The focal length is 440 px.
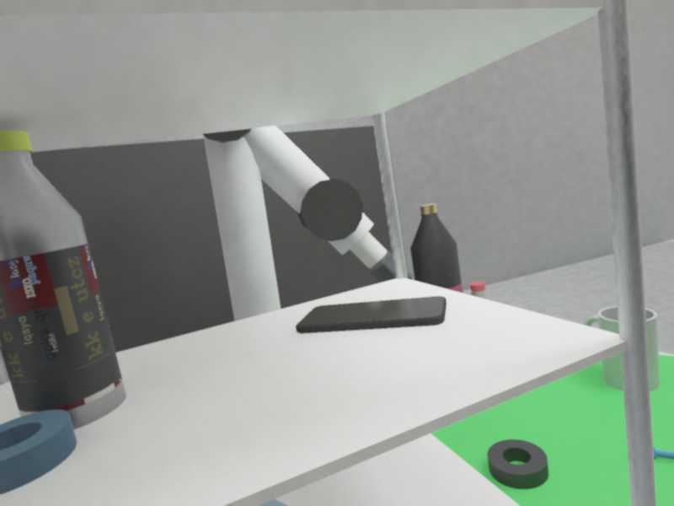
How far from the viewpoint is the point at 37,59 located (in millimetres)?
206

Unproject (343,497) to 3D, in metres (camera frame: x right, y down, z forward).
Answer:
(0.008, 0.293, 0.523)

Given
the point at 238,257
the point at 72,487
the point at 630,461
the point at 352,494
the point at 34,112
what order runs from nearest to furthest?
the point at 72,487 → the point at 34,112 → the point at 630,461 → the point at 352,494 → the point at 238,257

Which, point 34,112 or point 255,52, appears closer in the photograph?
point 255,52

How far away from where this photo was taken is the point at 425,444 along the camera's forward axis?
596mm

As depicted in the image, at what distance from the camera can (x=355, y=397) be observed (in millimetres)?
289

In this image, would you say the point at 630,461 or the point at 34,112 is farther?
the point at 630,461

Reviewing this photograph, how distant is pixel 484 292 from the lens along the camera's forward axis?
2.934ft

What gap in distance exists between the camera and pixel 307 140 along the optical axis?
1044 millimetres

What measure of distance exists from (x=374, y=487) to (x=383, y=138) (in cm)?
43.5

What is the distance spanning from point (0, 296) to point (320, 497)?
1.351ft

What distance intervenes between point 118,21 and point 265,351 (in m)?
0.291

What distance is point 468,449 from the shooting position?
1.912 feet

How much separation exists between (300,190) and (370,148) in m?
0.535

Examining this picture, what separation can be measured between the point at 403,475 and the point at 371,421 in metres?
0.343

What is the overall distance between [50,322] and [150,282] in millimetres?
573

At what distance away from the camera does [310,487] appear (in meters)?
0.549

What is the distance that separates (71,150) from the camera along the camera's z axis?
765mm

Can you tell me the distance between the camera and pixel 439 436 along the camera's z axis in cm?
62.2

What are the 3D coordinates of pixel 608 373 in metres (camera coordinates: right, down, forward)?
(0.420, 0.186, 0.674)

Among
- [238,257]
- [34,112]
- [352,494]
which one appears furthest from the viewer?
[238,257]

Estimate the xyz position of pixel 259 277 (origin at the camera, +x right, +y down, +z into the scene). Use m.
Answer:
(-0.118, 0.036, 0.659)

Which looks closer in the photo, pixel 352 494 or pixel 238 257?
pixel 352 494
